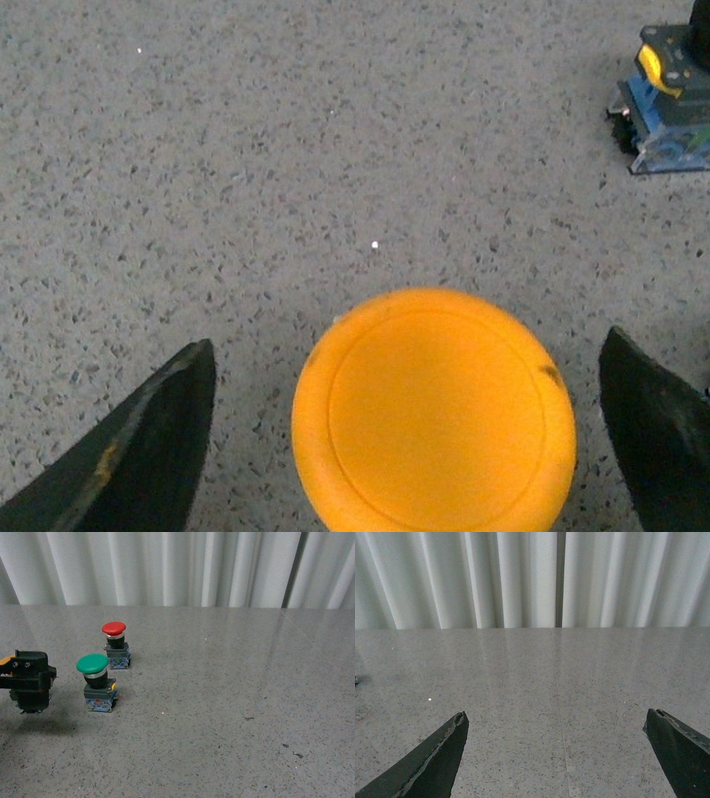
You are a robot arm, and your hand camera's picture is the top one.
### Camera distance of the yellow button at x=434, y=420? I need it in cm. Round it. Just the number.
7

